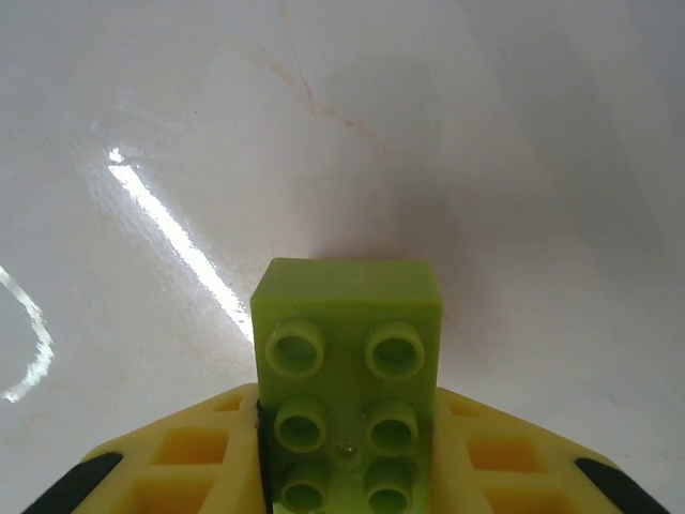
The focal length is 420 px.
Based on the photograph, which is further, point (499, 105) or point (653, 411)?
point (653, 411)

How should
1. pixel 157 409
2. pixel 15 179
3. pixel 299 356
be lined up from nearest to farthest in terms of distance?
pixel 299 356, pixel 15 179, pixel 157 409

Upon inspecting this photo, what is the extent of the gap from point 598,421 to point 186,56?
16.9 centimetres

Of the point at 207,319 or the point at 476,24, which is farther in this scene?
the point at 207,319

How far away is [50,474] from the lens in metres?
0.168

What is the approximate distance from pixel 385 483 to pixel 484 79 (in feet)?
0.314

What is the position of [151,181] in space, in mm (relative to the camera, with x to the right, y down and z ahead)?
(-55, -22, 122)

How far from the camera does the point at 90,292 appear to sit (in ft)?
0.449

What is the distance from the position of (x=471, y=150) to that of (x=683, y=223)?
0.062 meters

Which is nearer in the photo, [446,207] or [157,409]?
[446,207]

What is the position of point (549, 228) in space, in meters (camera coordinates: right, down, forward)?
(0.059, -0.008, 0.118)

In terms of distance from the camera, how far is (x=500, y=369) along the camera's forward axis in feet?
0.444

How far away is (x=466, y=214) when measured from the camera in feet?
0.388

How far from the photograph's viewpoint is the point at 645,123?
0.107 metres

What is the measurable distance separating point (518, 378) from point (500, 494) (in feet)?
0.283

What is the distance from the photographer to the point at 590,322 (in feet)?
0.417

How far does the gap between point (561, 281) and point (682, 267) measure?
33 mm

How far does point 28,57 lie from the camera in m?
0.112

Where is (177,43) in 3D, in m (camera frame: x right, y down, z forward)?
(-0.042, -0.056, 0.108)

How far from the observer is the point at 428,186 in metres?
0.117

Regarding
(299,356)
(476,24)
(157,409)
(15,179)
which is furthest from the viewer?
(157,409)

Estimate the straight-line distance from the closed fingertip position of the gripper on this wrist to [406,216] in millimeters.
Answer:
55

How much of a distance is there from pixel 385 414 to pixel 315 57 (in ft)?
0.285

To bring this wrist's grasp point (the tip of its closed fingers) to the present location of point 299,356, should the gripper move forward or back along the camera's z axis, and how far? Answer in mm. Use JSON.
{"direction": "back", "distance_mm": 20}

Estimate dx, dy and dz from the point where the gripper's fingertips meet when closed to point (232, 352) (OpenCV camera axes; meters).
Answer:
(-0.037, -0.002, 0.047)

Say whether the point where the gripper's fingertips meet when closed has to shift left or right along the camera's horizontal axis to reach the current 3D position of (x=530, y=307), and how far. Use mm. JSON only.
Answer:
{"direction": "right", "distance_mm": 56}

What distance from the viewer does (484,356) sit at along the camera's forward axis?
13.4 cm
